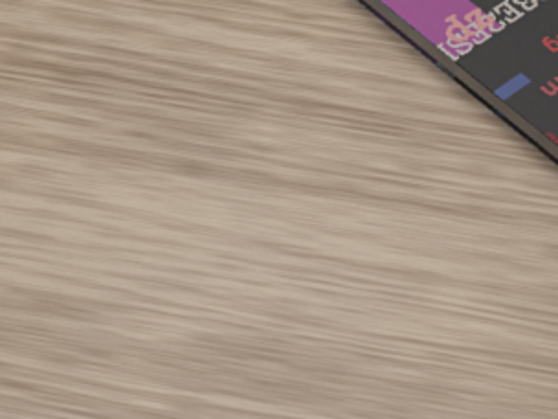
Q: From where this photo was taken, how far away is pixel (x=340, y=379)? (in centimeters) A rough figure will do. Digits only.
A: 58
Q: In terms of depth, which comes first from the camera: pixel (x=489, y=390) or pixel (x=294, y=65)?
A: pixel (x=489, y=390)
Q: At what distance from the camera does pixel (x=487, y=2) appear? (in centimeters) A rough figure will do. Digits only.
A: 67
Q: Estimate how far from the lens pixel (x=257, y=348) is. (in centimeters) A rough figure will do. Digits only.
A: 59
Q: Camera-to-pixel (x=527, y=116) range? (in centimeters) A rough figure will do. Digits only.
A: 63
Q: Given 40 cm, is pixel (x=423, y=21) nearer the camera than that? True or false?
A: False
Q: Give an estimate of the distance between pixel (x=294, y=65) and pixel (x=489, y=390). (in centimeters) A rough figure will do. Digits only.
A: 16
